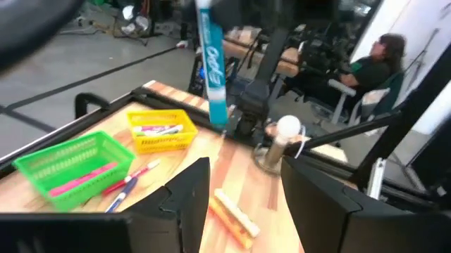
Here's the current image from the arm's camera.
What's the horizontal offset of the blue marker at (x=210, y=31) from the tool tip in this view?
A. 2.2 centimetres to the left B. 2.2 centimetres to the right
A

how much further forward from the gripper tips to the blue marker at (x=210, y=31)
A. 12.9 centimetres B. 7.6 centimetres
B

